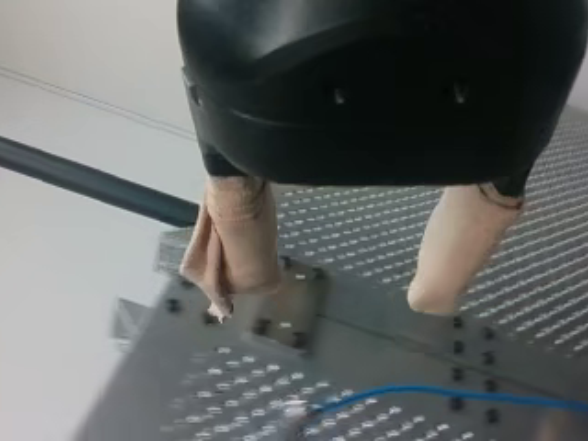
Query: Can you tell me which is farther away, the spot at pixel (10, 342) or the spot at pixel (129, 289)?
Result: The spot at pixel (129, 289) is more distant.
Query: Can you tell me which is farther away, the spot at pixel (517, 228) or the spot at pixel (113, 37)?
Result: The spot at pixel (113, 37) is more distant.
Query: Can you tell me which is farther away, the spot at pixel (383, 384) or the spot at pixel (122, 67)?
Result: The spot at pixel (122, 67) is more distant.
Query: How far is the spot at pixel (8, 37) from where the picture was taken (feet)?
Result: About 5.7 ft.
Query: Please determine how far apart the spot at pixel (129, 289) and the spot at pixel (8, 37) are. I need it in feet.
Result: That's roughly 3.0 ft.
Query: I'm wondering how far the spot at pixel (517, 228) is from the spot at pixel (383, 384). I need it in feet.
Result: Estimated: 1.1 ft.
